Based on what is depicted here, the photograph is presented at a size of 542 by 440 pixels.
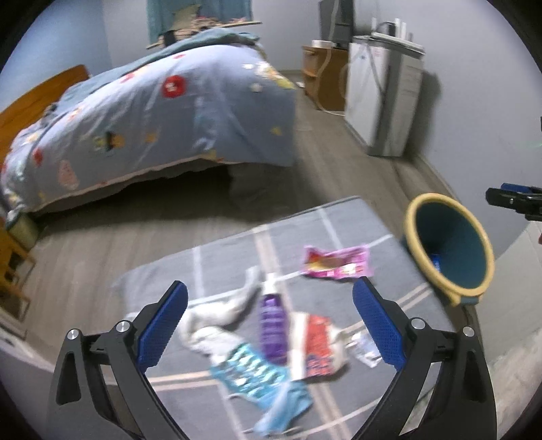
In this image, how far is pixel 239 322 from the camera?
0.928 ft

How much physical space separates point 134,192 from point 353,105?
1254 millimetres

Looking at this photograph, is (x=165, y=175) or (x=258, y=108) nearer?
(x=258, y=108)

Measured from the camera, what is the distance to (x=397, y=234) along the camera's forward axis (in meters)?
0.636

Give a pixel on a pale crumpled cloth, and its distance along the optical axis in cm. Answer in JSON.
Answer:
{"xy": [216, 318], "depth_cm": 26.2}

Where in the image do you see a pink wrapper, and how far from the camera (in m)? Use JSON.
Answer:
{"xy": [336, 262], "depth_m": 0.314}

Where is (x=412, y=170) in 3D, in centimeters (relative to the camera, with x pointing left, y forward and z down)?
(-72.7, 86.7, -27.2)

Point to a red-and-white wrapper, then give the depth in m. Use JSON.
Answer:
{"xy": [316, 345], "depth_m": 0.240}

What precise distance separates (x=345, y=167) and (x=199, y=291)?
2.682 feet

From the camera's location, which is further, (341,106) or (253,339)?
(341,106)

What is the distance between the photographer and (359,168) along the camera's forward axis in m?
0.879

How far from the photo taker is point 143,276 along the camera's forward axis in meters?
0.329

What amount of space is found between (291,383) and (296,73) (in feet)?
10.591

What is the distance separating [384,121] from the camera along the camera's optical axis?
793mm

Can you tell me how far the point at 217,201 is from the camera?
0.777 metres

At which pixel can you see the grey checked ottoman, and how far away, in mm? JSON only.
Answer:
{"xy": [355, 219], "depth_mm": 386}

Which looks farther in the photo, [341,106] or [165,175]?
[341,106]

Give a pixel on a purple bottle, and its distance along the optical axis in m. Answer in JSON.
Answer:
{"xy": [273, 325], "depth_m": 0.254}

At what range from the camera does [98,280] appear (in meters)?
0.563

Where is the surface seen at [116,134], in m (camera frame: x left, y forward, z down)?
(0.528, 0.517, -0.303)

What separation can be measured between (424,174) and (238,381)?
1.119m

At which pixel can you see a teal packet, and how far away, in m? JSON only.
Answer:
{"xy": [248, 370], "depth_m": 0.228}

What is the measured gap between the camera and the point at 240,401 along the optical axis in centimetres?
20.3
